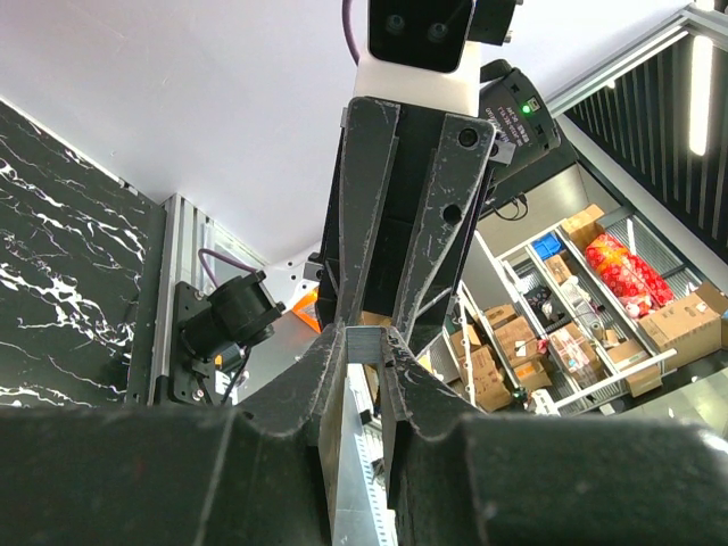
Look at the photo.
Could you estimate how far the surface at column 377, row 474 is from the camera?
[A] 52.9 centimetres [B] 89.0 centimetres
[B] 89.0 centimetres
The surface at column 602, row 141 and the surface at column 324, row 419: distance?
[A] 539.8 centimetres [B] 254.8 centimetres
[A] 539.8 centimetres
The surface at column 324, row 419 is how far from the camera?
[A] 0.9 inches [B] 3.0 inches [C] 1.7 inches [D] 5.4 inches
[B] 3.0 inches
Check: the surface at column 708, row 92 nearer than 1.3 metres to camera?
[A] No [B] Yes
[A] No
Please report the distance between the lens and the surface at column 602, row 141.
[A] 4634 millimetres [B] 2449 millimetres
[A] 4634 millimetres
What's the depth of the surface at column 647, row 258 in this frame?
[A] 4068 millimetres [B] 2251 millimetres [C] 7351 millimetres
[A] 4068 millimetres
